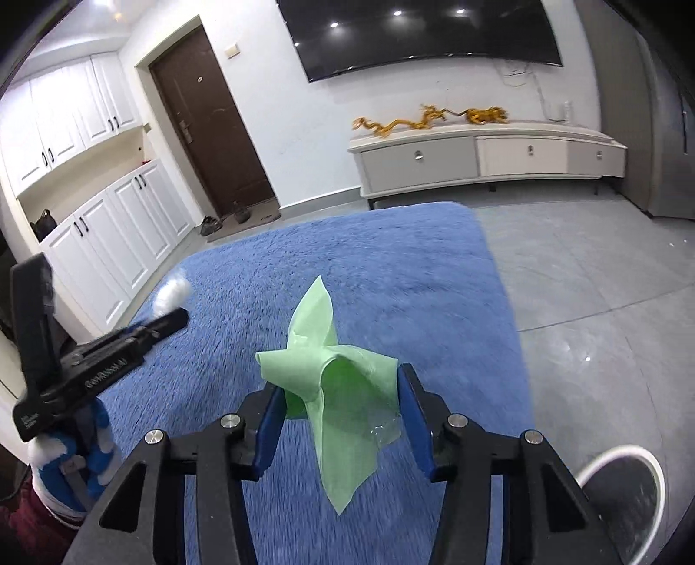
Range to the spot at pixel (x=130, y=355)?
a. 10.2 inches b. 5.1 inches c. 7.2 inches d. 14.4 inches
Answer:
b
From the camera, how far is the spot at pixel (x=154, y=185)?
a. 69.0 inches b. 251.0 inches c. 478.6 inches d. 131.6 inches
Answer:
a
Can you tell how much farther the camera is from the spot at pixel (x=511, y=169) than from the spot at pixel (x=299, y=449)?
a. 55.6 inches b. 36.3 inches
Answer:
b
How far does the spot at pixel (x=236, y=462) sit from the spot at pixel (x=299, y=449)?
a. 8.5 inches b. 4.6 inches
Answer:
b
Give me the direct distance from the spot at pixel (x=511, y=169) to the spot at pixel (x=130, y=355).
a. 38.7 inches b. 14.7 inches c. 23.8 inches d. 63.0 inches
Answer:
d
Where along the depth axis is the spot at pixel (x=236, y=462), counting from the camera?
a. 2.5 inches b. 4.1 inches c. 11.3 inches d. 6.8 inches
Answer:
a
